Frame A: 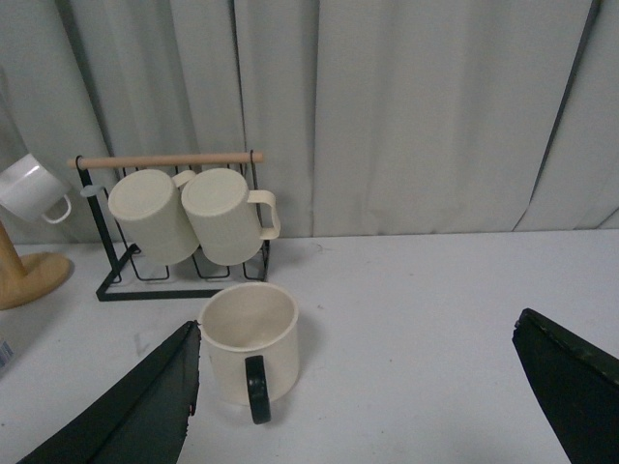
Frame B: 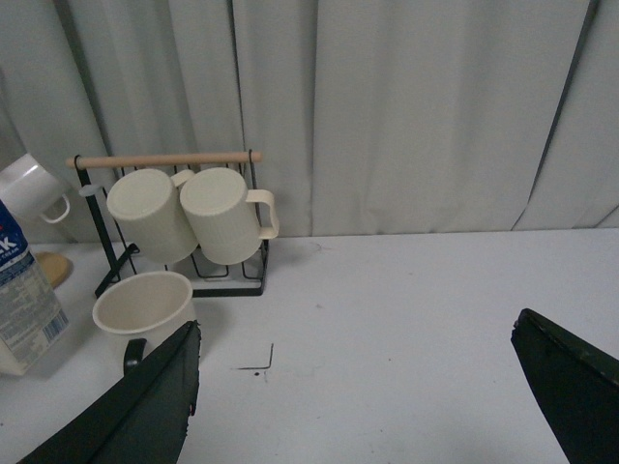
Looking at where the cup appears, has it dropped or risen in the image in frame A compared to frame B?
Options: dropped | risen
dropped
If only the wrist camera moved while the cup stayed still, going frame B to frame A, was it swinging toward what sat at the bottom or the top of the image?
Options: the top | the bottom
the top
